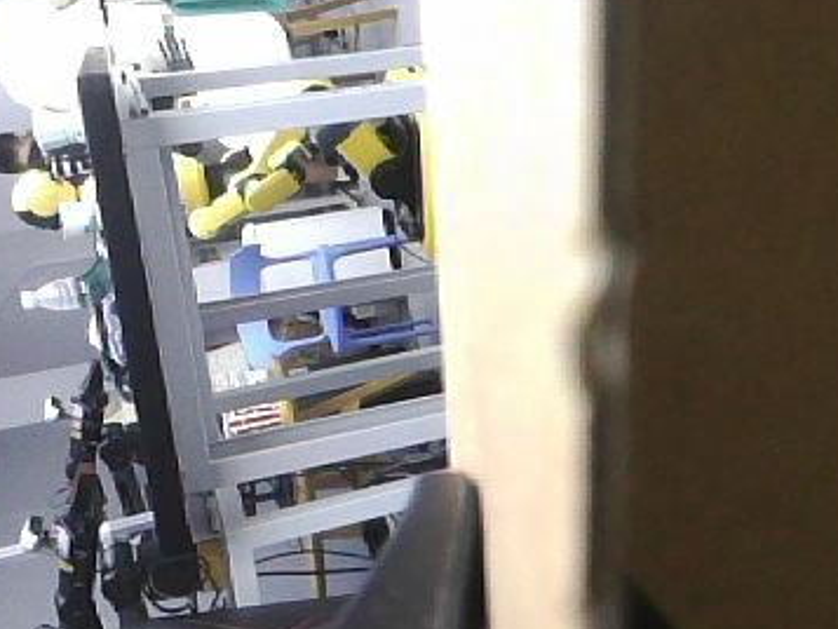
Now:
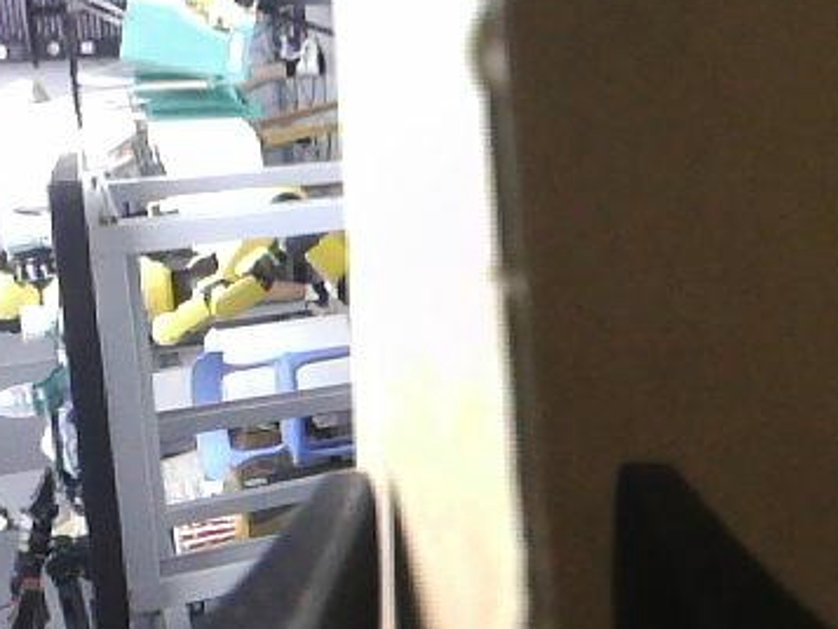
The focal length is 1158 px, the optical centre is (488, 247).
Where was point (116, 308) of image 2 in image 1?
[152, 201]
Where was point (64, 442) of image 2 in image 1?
[109, 332]
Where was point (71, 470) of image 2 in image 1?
[118, 359]
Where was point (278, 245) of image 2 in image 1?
[309, 138]
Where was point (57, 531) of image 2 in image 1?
[108, 419]
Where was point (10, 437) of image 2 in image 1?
[56, 330]
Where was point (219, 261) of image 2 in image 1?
[252, 155]
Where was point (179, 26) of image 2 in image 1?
out of view
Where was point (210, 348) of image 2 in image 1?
[247, 242]
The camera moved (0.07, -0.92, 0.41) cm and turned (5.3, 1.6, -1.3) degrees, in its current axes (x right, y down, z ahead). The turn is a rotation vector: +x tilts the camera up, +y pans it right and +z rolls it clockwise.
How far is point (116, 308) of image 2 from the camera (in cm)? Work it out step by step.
In image 1: (152, 201)
Lens distortion: small
Corrected for the turn = (152, 201) rotated by (-5.3, -1.6, 1.3) degrees = (116, 300)
Disparity in y = 300 - 308 = -8 px, too small to triangulate
Depth by eye ~ 154.9 cm
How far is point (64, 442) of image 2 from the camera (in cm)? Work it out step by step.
In image 1: (109, 332)
Lens distortion: small
Corrected for the turn = (109, 332) rotated by (-5.3, -1.6, 1.3) degrees = (65, 433)
Disparity in y = 433 - 442 = -9 px, too small to triangulate
Depth by eye ~ 167.7 cm
